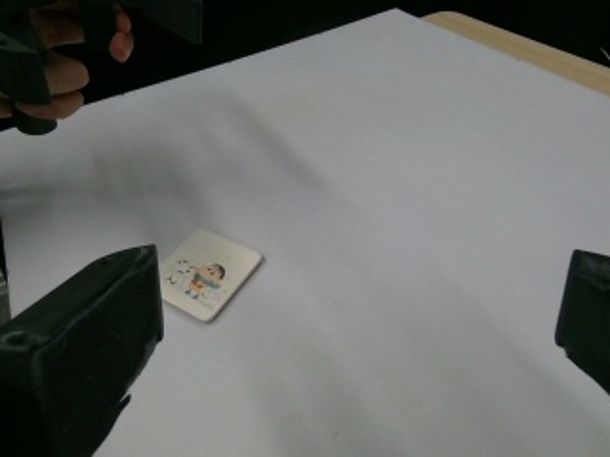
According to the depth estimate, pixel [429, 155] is 33.5 cm from the camera.
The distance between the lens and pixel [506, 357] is 21.1 cm.
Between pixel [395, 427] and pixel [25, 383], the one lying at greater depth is pixel [395, 427].
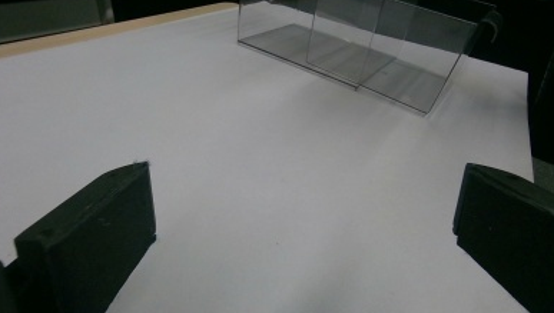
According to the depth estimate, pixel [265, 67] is 38.3 cm from the camera.
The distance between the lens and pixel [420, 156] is 28.0 cm.
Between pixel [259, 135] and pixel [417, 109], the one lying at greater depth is pixel [417, 109].
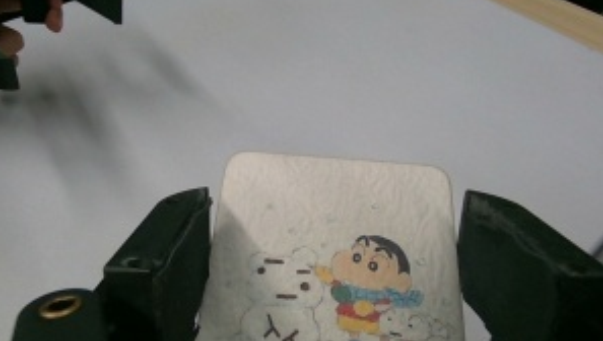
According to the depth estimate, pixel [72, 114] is 37.2 cm from the camera.
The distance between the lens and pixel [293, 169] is 9.4 cm.
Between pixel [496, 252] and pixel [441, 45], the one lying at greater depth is pixel [441, 45].
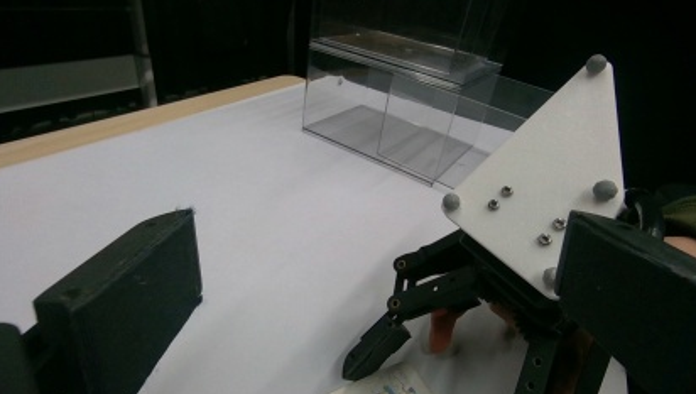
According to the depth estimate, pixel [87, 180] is 32.9 cm from the camera.
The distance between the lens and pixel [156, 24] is 143.4 cm.
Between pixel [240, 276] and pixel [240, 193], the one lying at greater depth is pixel [240, 193].
